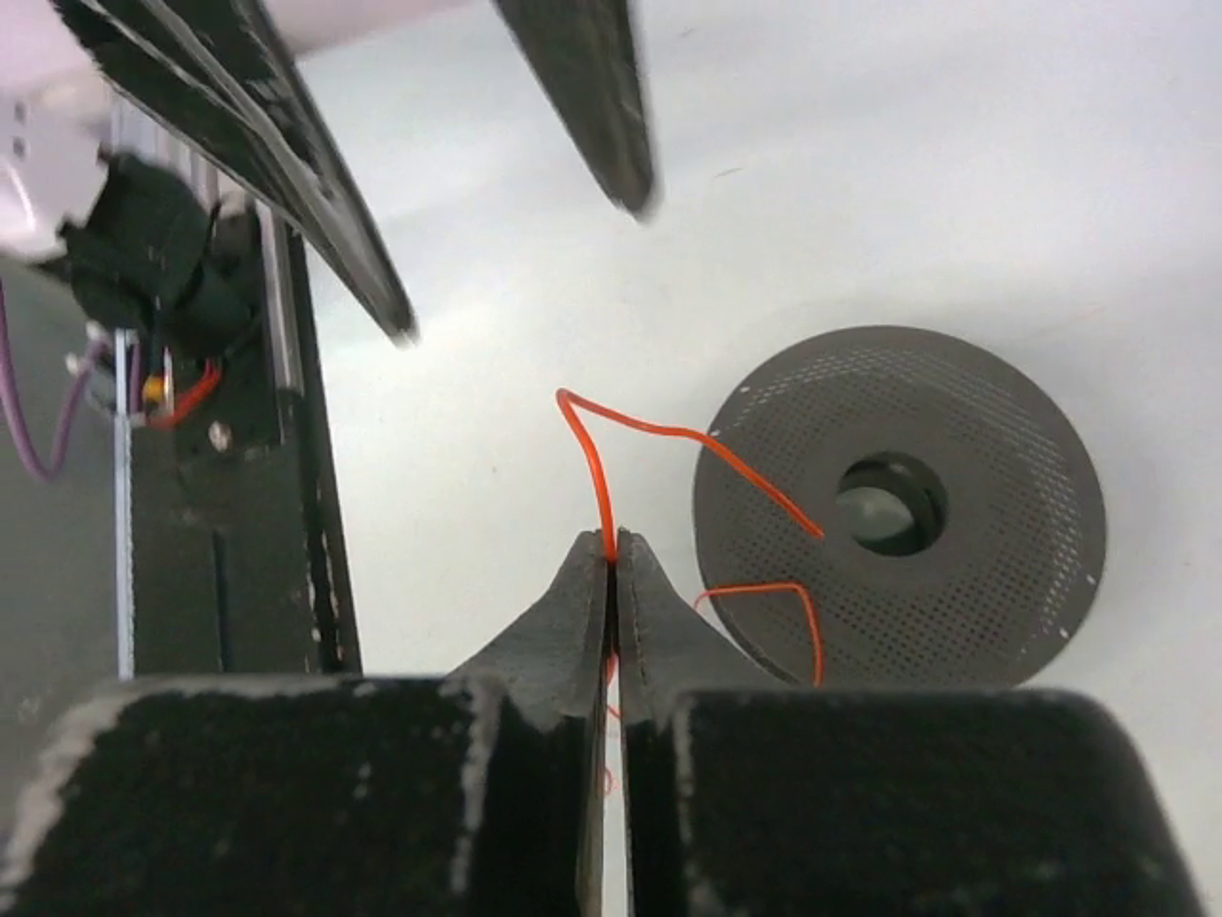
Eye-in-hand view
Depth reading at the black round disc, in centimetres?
36.8 centimetres
